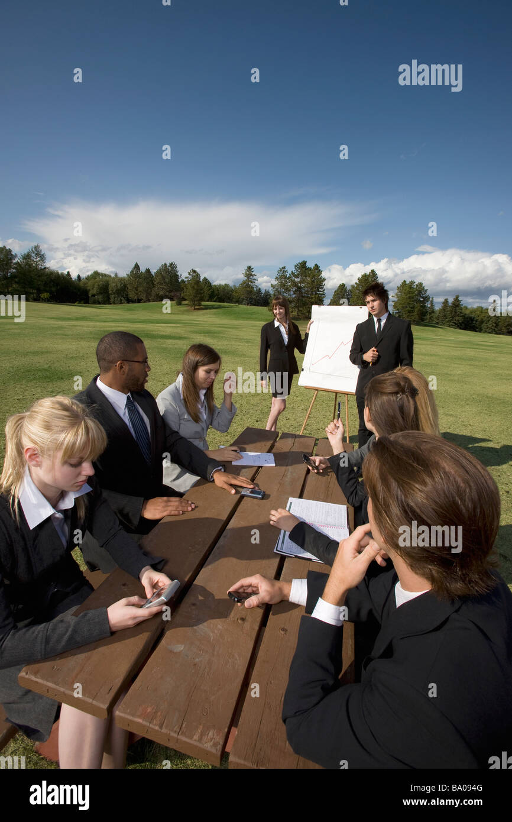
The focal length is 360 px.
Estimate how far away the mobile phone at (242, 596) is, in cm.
168.8
